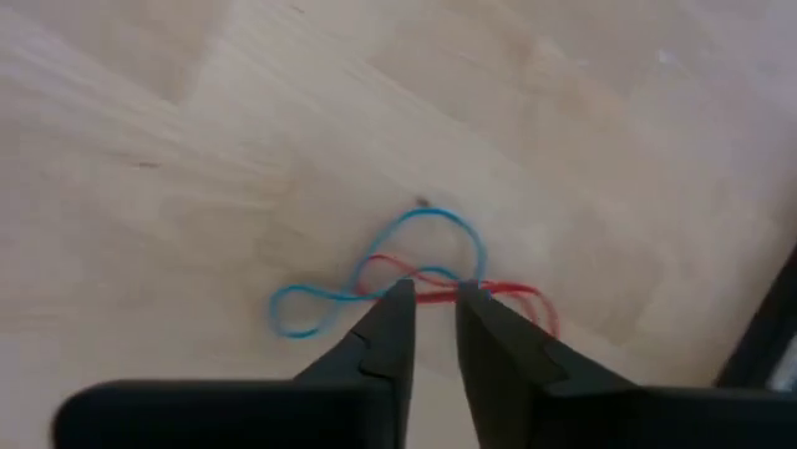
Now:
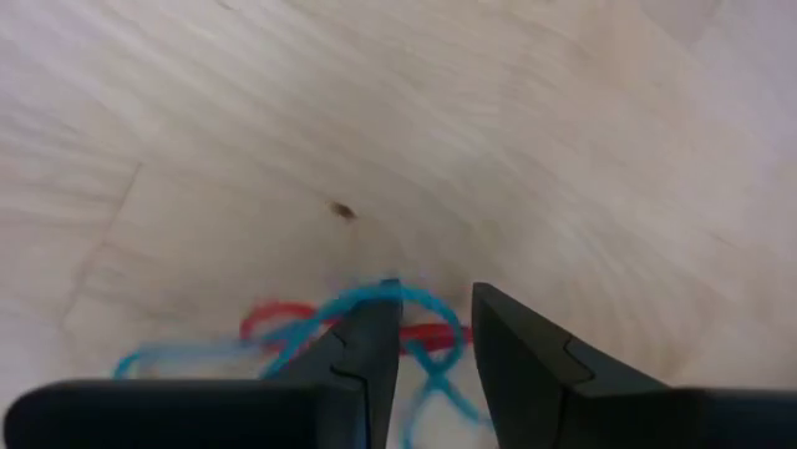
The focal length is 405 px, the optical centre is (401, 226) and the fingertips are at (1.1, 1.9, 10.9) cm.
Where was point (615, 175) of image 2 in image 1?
[586, 179]
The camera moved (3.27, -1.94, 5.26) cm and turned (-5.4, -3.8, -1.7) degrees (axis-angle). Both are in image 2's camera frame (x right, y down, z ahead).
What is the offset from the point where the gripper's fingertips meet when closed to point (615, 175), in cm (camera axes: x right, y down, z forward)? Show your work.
Match in image 1: (586, 179)
Lens distortion: small
Corrected for the turn = (586, 179) rotated by (5.4, 3.8, 1.7) degrees = (625, 144)
Parallax in y = 144 - 175 = -31 px
Pixels from centre = 144 - 226 = -82 px
Depth = (focal length * move down - pixels from centre * move ahead) / parallax = (405 * (-1.94) - (-82) * 5.26) / (-31) = (-785.7 - (-431.32)) / (-31) = -354.38 / (-31) = 11.4 cm
Right of the camera = (x - centre x) * depth / focal length = (615 - 401) * 11.4 / 405 = 6.0 cm
Down from the camera = (y - centre y) * depth / focal length = (175 - 226) * 11.4 / 405 = -1.4 cm
From the fingertips = (right, down, depth) - fingertips = (6.0, -1.4, 11.4) - (1.1, 1.9, 10.9) = (4.9, -3.3, 0.5) cm
Between the fingers? no
